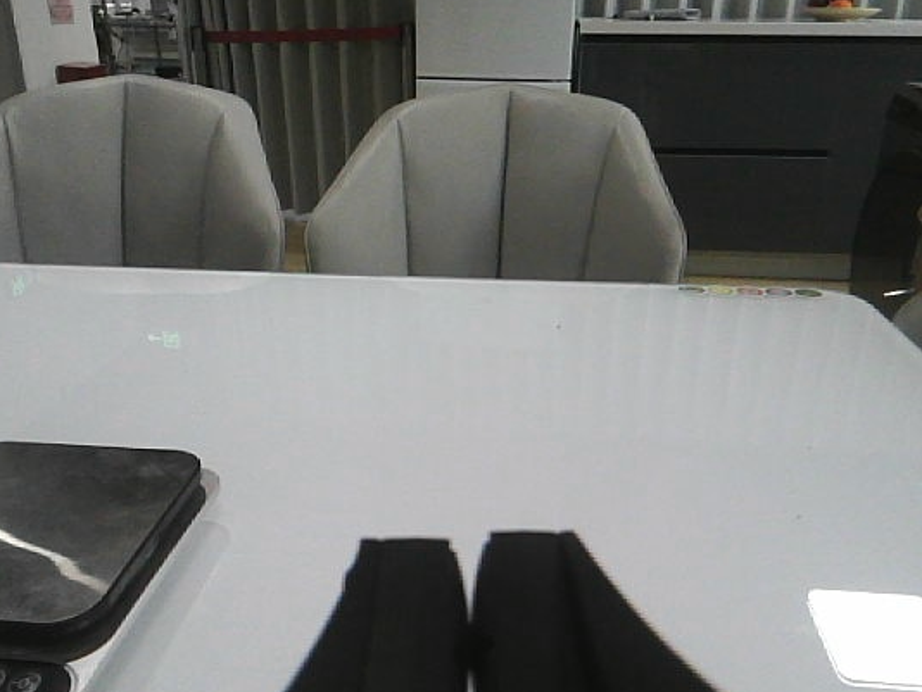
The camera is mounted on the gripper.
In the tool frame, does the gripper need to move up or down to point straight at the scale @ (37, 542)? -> Move down.
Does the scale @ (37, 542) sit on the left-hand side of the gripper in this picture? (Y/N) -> Y
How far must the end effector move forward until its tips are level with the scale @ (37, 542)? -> 23.6 cm more.
